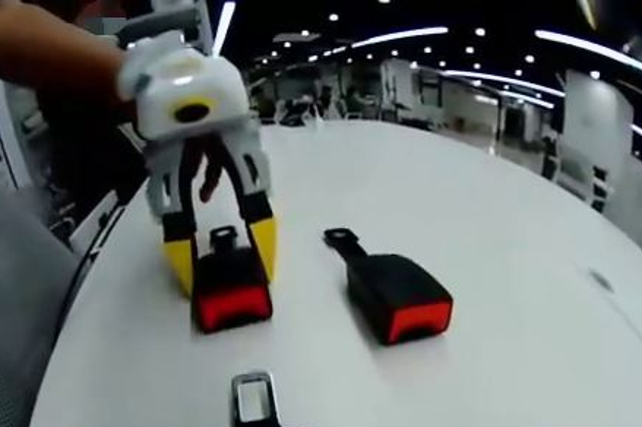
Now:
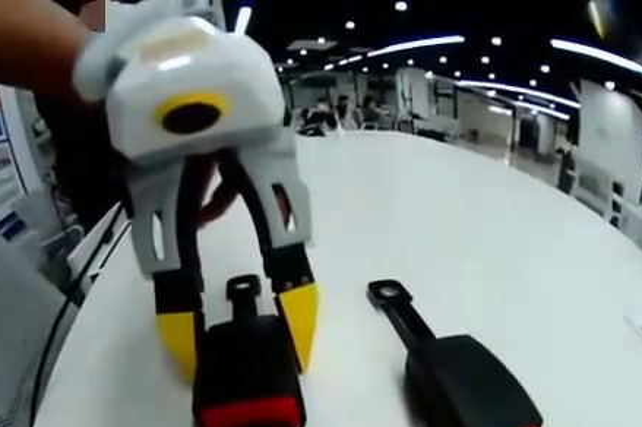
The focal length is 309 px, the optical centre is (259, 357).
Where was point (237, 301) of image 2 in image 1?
[218, 243]
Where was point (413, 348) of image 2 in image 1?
[351, 264]
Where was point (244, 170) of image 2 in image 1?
[225, 146]
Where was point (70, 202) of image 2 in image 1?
[66, 193]
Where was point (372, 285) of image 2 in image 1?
[327, 232]
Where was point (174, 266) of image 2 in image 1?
[178, 210]
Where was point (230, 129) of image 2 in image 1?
[215, 119]
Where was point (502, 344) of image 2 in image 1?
[435, 269]
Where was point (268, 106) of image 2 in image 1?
[239, 104]
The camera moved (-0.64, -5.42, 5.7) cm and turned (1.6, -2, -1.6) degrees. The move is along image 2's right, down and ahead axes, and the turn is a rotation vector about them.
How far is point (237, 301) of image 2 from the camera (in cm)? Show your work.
Match in image 1: (218, 243)
Lens distortion: too large to triangulate
Depth by eye ≈ 21.6 cm
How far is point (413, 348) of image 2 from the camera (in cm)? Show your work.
Match in image 1: (351, 264)
Lens distortion: too large to triangulate
Depth by eye ≈ 14.7 cm
